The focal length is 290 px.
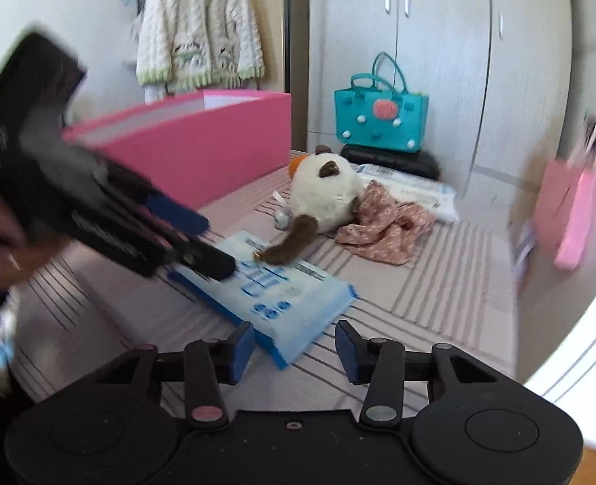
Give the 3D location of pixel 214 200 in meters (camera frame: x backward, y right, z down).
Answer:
(-0.346, -0.101, -0.051)

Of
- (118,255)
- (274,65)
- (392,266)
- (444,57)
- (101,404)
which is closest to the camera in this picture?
(101,404)

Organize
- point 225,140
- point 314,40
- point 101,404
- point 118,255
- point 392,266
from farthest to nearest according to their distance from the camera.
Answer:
point 314,40
point 225,140
point 392,266
point 118,255
point 101,404

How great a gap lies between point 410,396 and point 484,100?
1115 mm

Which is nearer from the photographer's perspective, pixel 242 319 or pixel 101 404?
pixel 101 404

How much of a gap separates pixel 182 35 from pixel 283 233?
3.514 ft

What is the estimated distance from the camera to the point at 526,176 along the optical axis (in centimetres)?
88.6

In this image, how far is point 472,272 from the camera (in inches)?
9.80

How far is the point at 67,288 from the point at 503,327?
0.385 meters

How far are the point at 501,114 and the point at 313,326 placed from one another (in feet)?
3.678

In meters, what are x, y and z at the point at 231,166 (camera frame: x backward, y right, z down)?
(-0.350, -0.082, -0.094)

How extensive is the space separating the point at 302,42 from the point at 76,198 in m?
1.330

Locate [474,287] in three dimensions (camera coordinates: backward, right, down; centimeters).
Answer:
(-23.2, 16.0, 3.8)

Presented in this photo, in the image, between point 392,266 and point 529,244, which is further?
point 529,244

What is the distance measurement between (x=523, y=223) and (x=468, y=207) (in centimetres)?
86.6

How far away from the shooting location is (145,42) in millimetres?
796

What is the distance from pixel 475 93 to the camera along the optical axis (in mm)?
839

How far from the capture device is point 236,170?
360 millimetres

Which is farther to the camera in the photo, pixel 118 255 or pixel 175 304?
pixel 175 304

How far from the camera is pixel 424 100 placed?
0.855 meters

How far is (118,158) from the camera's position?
22.1 cm

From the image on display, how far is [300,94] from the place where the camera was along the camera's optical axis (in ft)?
4.049

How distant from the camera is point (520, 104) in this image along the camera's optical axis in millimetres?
766
